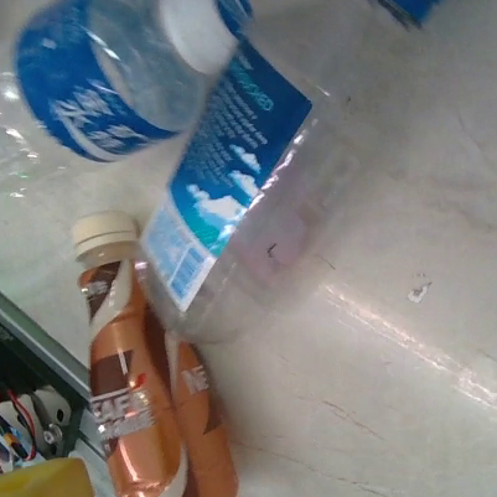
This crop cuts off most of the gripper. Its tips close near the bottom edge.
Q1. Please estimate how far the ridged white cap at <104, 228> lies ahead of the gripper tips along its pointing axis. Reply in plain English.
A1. Looks like 17.2cm.

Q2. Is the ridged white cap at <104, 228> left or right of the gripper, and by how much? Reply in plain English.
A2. My estimate is 9.9cm to the left.

